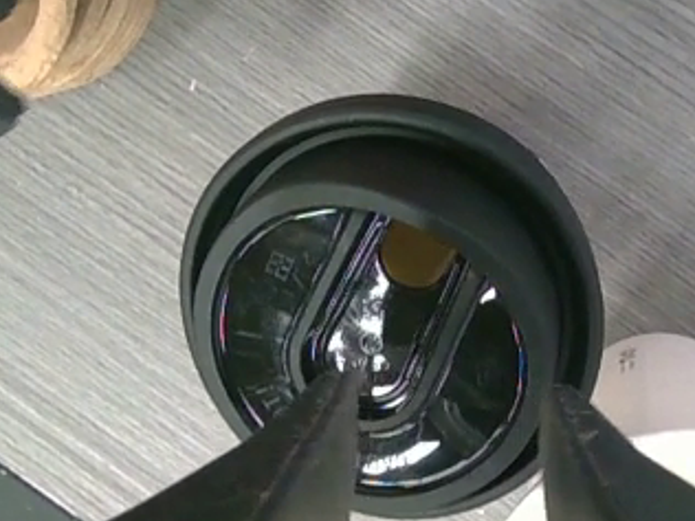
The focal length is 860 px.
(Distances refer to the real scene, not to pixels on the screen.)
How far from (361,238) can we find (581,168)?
13.4 centimetres

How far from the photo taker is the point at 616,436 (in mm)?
108

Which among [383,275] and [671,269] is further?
[671,269]

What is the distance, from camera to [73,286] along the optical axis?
12.93 inches

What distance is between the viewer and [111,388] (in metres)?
0.334

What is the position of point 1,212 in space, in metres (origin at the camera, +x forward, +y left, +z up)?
(0.330, 0.124, 0.017)

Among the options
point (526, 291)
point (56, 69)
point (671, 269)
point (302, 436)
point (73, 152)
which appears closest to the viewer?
point (302, 436)

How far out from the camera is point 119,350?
0.329m

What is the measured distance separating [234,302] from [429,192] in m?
0.044

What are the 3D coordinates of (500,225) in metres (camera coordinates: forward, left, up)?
(0.152, -0.027, 0.006)

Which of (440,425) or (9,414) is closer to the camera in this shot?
(440,425)

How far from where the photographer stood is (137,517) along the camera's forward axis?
0.087 m

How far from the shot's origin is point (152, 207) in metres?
0.312

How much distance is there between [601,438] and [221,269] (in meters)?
0.080

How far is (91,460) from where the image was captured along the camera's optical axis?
1.131 ft

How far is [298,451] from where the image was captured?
0.105 meters

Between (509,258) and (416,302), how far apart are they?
19 millimetres

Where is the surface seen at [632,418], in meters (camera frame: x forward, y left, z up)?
(0.176, -0.060, -0.034)

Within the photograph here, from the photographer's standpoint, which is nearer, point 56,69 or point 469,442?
point 469,442

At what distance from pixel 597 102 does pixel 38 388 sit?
0.232 meters

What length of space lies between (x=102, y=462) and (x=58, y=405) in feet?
0.090

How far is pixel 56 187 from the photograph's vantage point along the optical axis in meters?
0.321

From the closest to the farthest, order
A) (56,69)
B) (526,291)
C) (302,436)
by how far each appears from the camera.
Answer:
(302,436), (526,291), (56,69)
